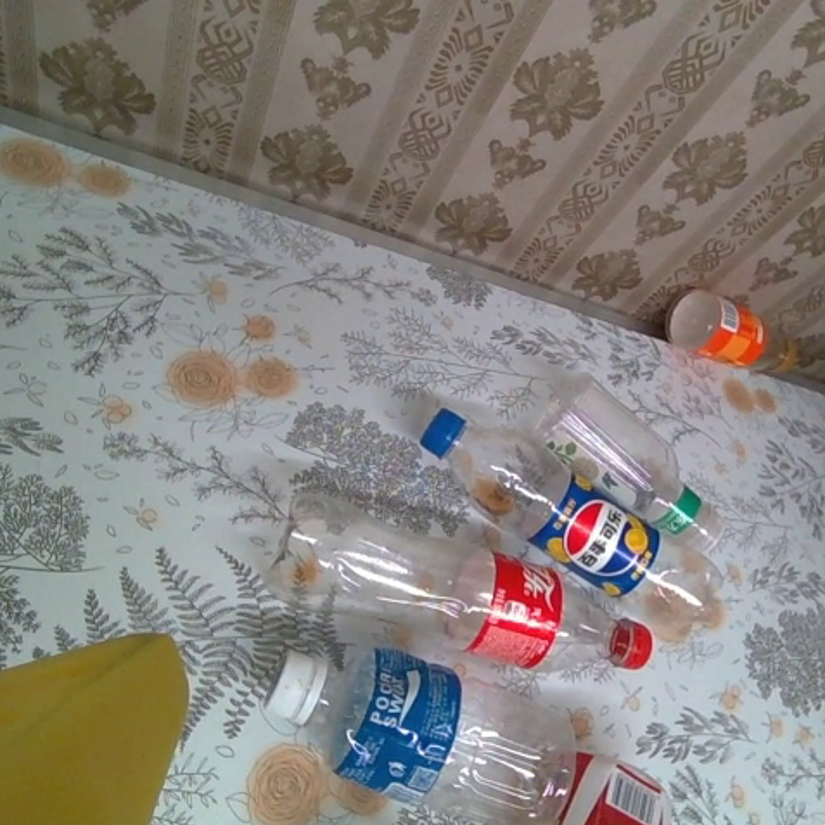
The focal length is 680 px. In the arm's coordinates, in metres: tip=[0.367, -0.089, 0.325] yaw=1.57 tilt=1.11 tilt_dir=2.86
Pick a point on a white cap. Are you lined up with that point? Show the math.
White cap: pixel (301, 675)
Going straight down, the gripper lands at: (202, 804)
Error right in the picture: about 0.027 m
Error up in the picture: about 0.053 m
Picture right, in the arm's axes = (cos(yaw), sin(yaw)) = (cos(1.57), sin(1.57)) = (0.001, 1.000)
Picture up, in the arm's axes = (-sin(yaw), cos(yaw)) = (-1.000, 0.001)
Move = error right * picture right + error up * picture up = 0.027 * (0.001, 1.000) + 0.053 * (-1.000, 0.001) = (-0.053, 0.027) m
Target = tip + move = (0.367, -0.089) + (-0.053, 0.027) = (0.314, -0.062) m
Distance to move = sqrt((-0.053)^2 + 0.027^2) = 0.059 m
Lined up (within 0.02 m)? 0.059 >= 0.02, so no
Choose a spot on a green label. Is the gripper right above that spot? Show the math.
Green label: pixel (682, 514)
Going straight down, the gripper lands at: (202, 804)
Error right in the picture: about 0.286 m
Error up in the picture: about 0.194 m
Picture right, in the arm's axes = (cos(yaw), sin(yaw)) = (cos(1.57), sin(1.57)) = (0.001, 1.000)
Picture up, in the arm's axes = (-sin(yaw), cos(yaw)) = (-1.000, 0.001)
Move = error right * picture right + error up * picture up = 0.286 * (0.001, 1.000) + 0.194 * (-1.000, 0.001) = (-0.194, 0.286) m
Target = tip + move = (0.367, -0.089) + (-0.194, 0.286) = (0.173, 0.197) m
Distance to move = sqrt((-0.194)^2 + 0.286^2) = 0.346 m
Lined up (within 0.02 m)? 0.346 >= 0.02, so no
